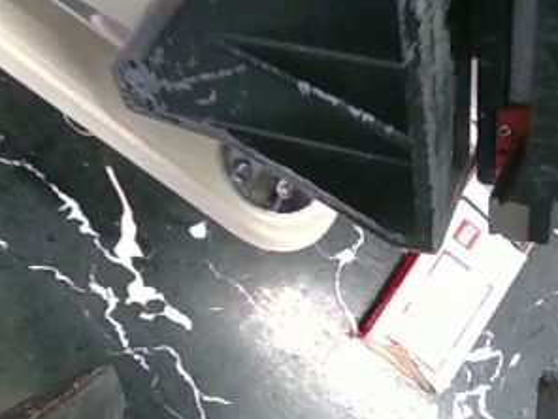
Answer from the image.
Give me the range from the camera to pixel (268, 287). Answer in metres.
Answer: 0.281 m
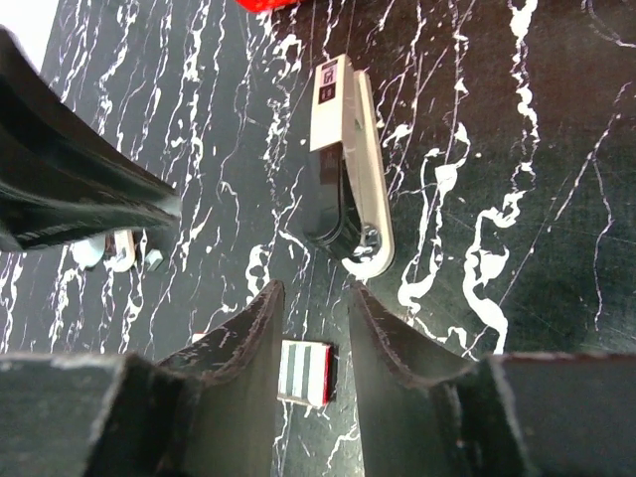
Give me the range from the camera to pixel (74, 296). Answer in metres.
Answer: 0.451 m
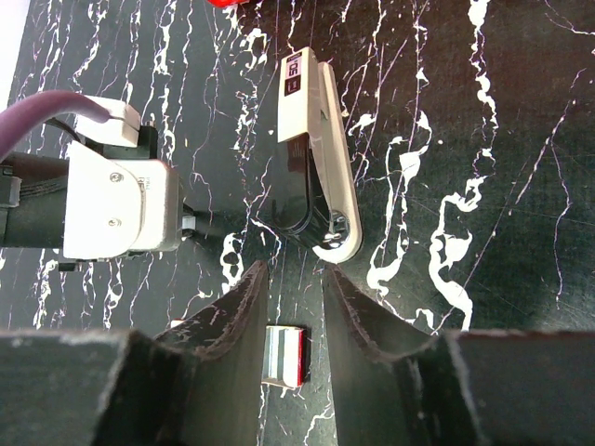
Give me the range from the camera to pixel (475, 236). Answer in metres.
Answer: 0.212 m
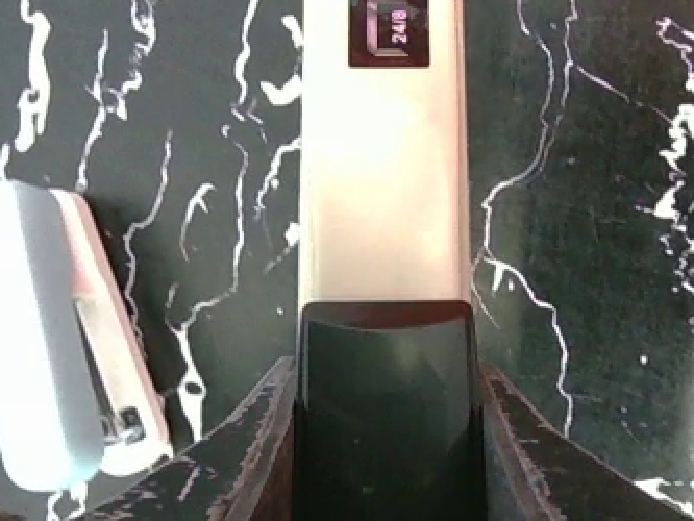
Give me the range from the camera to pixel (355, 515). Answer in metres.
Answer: 0.114 m
